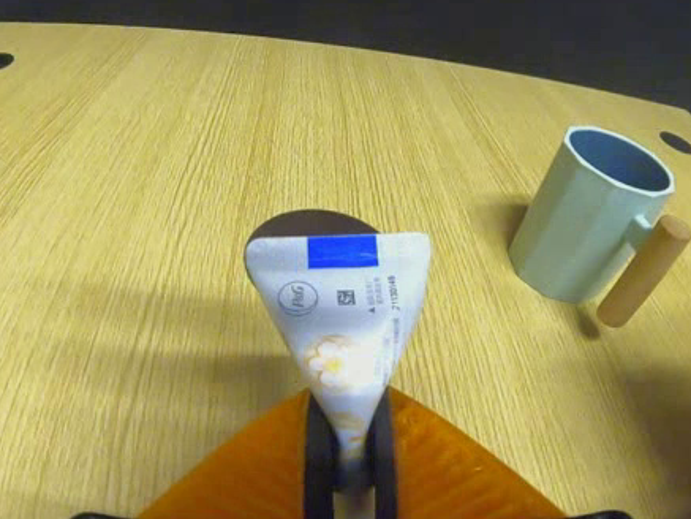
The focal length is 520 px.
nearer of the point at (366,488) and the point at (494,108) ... The point at (366,488).
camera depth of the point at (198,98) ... 45.7 centimetres.
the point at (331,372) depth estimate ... 12.1 centimetres.
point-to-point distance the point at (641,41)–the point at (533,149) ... 29.1 centimetres.
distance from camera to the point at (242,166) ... 40.9 centimetres.
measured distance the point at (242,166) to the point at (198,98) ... 11.8 centimetres.
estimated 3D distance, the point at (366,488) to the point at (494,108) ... 52.7 centimetres.
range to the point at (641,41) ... 54.8 centimetres.
